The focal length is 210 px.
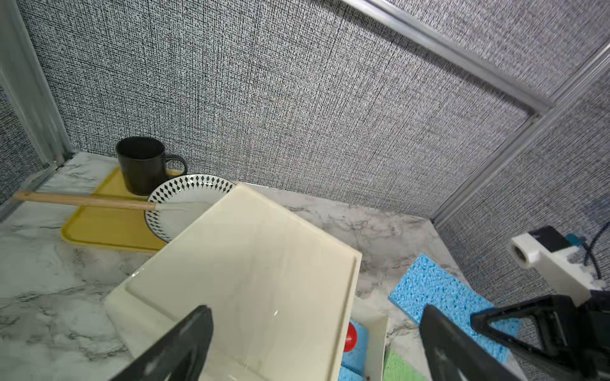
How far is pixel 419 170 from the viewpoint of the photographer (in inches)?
27.81

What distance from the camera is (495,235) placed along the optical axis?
68.5 centimetres

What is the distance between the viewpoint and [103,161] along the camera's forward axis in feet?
1.63

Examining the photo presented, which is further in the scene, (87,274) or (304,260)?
(87,274)

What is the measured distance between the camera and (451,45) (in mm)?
454

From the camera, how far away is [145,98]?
0.48 metres

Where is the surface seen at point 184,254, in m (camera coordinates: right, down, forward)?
(-0.122, 0.054, 0.204)

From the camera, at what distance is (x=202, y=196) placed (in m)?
0.51

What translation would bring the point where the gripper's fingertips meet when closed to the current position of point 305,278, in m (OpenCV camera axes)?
(-0.007, 0.038, 0.143)

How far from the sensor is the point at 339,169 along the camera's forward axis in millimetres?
665

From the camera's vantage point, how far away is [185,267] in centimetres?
19.7

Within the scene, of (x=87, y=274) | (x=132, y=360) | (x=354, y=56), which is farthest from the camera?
(x=354, y=56)

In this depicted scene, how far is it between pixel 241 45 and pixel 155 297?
0.46 meters

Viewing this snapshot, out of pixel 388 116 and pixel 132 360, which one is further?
pixel 388 116

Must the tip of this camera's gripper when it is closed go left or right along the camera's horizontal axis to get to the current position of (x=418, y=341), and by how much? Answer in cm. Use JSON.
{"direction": "right", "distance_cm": 3.9}

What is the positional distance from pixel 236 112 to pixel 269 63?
135mm

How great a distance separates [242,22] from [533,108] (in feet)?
2.49

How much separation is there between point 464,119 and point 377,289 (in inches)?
19.82

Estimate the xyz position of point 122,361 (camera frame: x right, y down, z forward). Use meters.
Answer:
(-0.264, 0.218, 0.296)

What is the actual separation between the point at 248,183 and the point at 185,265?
1.503ft

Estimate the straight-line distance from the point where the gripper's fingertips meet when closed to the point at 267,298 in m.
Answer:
0.13

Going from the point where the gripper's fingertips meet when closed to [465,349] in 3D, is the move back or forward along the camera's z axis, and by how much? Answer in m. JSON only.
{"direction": "back", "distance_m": 0.033}

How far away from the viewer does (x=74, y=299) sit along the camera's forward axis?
1.052 feet

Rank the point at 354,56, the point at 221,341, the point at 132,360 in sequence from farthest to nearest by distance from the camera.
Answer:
the point at 354,56 → the point at 132,360 → the point at 221,341

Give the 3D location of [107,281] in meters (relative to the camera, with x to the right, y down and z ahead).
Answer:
(-0.335, 0.134, 0.349)

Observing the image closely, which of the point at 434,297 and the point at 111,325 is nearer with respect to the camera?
the point at 434,297

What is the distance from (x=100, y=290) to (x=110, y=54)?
415 mm
